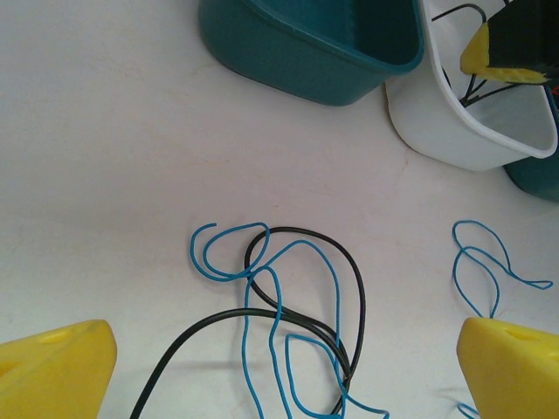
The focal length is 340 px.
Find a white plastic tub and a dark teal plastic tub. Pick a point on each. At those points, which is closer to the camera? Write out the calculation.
White plastic tub: pixel (495, 143), depth ~ 26.9 cm
Dark teal plastic tub: pixel (325, 51), depth ~ 20.5 cm
Comparison: 20.5 < 26.9
Closer to the camera: dark teal plastic tub
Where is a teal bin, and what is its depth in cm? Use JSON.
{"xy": [534, 175], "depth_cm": 34.9}
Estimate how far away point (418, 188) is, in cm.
29.5
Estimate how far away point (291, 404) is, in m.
0.185
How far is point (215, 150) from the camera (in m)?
0.213
